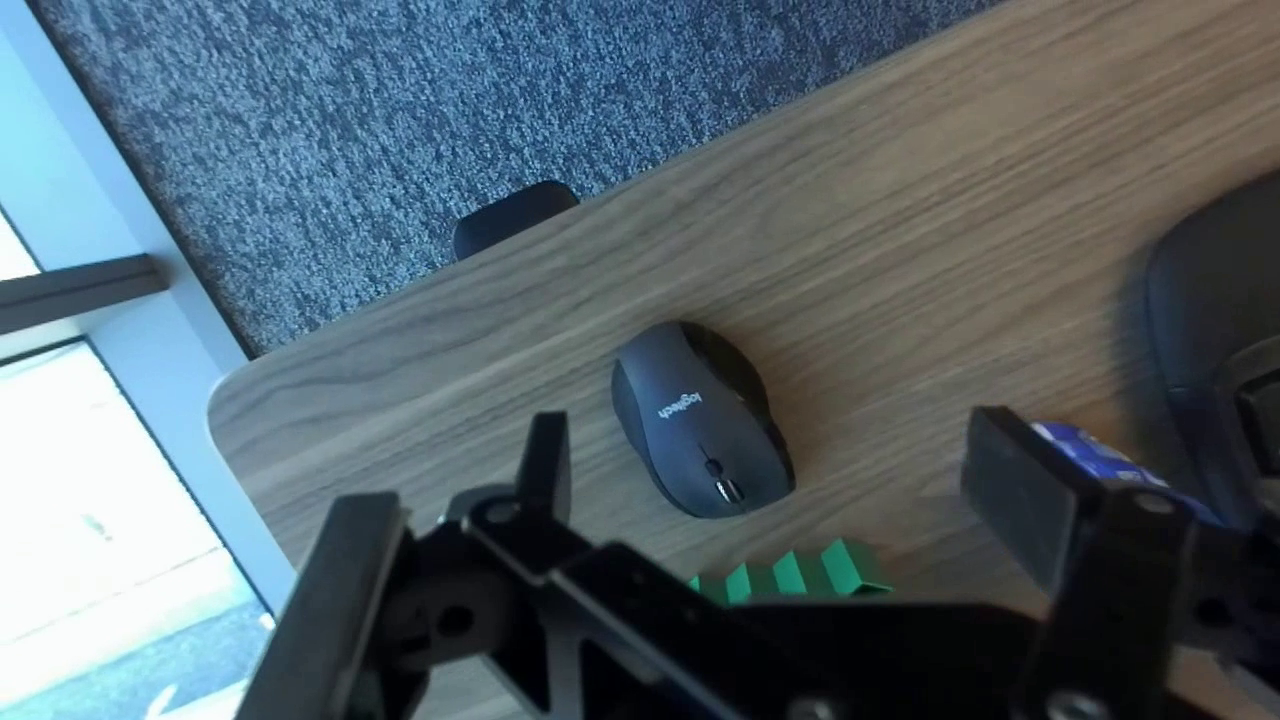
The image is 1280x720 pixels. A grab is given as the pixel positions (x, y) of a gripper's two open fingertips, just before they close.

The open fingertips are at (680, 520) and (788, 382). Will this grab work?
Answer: Yes

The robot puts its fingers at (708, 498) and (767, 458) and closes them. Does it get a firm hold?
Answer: No

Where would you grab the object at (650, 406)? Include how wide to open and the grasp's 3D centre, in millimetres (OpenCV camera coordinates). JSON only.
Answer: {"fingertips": [[624, 463], [781, 374]], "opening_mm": 88, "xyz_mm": [31, 29, 355]}

